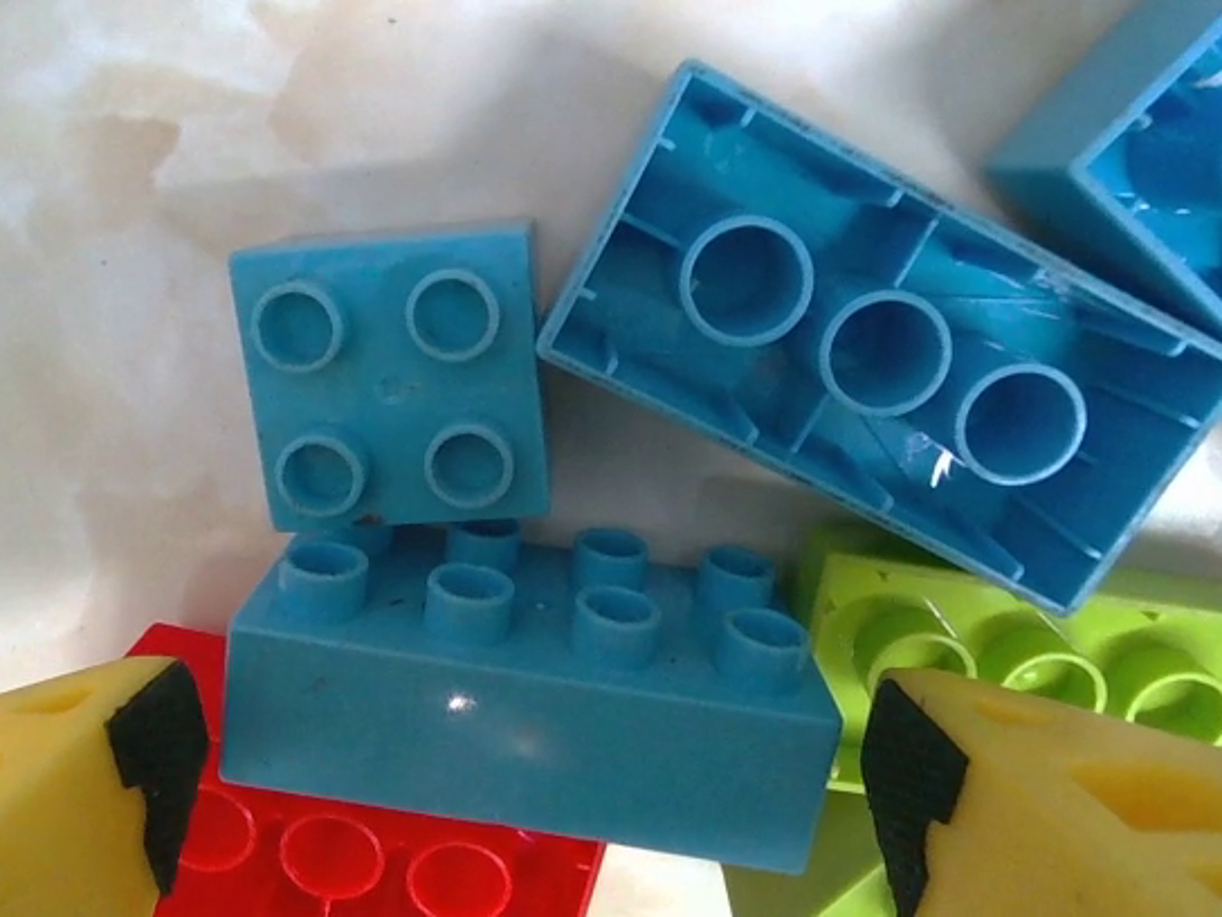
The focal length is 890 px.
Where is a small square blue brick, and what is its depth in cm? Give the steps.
Location: (391, 376)
Edges: (378, 237), (400, 522)
Span in the image = sqrt((400 - 378)^2 + (522 - 237)^2) = 286 px
True span ≈ 3.1 cm
Distance from the camera = focal length * true span / span in the image = 890 * 3.1 / 286 = 9.6 cm
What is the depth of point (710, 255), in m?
0.096
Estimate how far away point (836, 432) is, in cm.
10.5
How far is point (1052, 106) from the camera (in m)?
0.096
